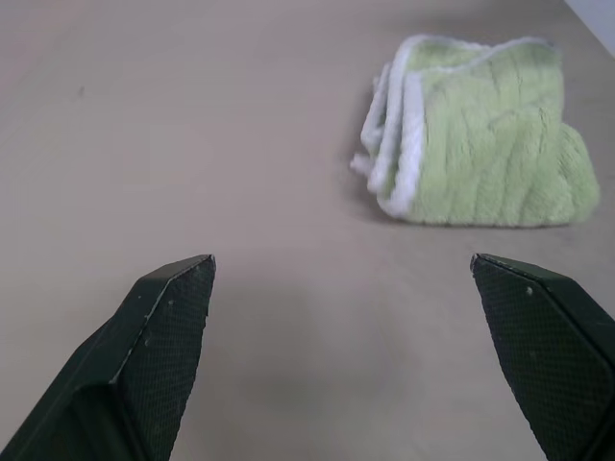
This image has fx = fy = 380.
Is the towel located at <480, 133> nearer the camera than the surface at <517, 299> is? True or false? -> False.
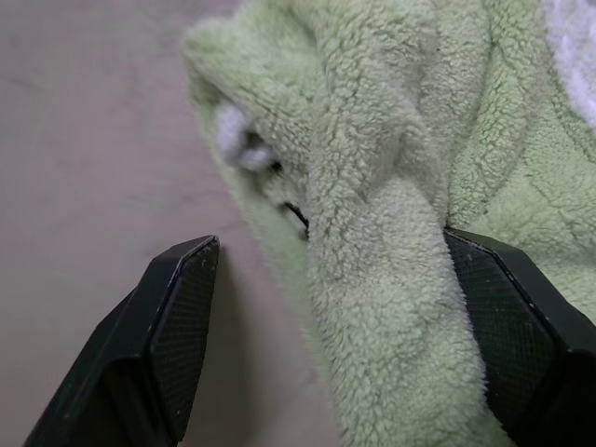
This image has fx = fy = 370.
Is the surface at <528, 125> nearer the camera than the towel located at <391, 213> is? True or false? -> False.
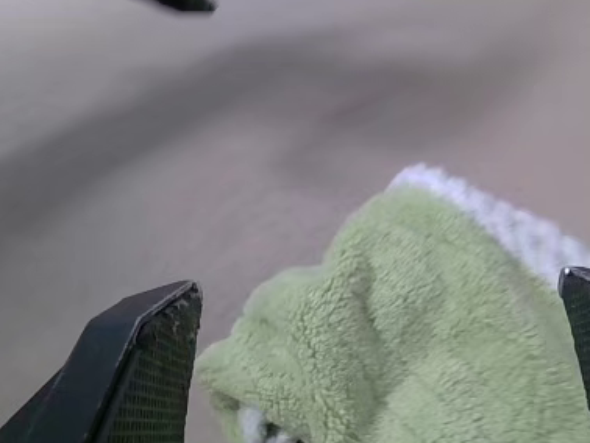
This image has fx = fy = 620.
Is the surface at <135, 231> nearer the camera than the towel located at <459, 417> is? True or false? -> False.
